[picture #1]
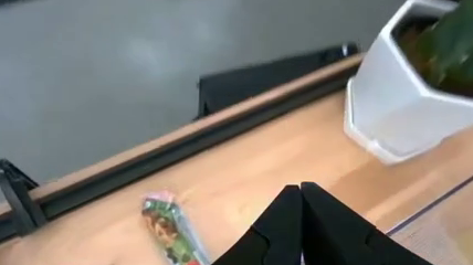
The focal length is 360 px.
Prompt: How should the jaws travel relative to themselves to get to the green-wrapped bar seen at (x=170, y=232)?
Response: 9.3 cm left / 15.0 cm down / 19.8 cm forward

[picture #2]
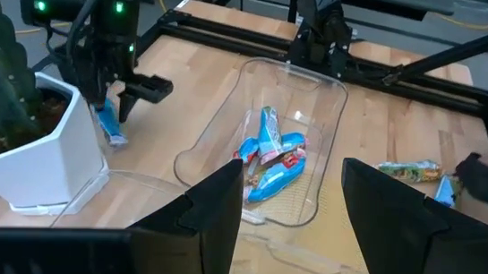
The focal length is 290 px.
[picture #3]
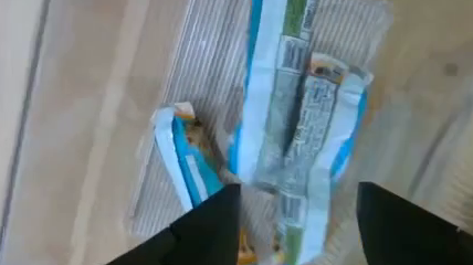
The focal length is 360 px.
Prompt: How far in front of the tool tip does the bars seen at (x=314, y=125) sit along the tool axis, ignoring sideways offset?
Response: 9.8 cm

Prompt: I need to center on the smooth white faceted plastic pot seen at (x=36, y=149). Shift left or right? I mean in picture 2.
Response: left

